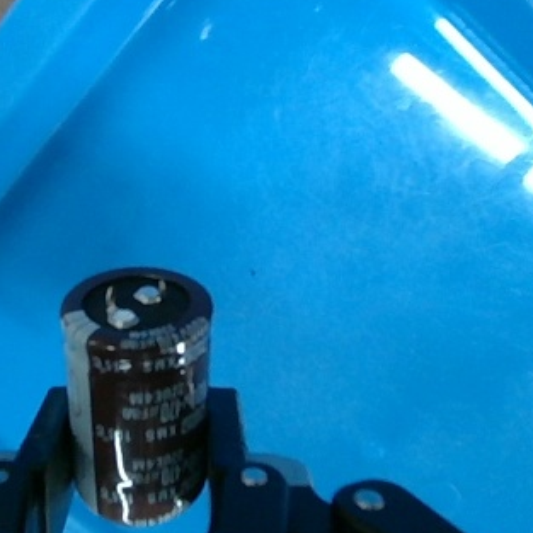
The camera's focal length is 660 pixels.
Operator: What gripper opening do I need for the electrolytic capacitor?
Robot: That'd be about 28mm.
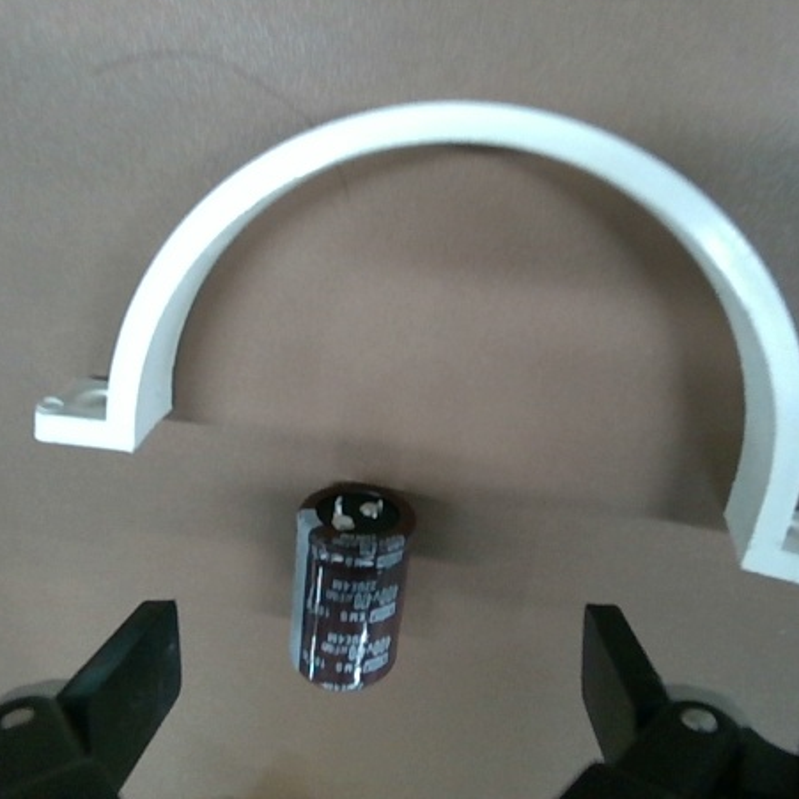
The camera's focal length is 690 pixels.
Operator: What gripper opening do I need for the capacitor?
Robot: That'd be about 27mm.
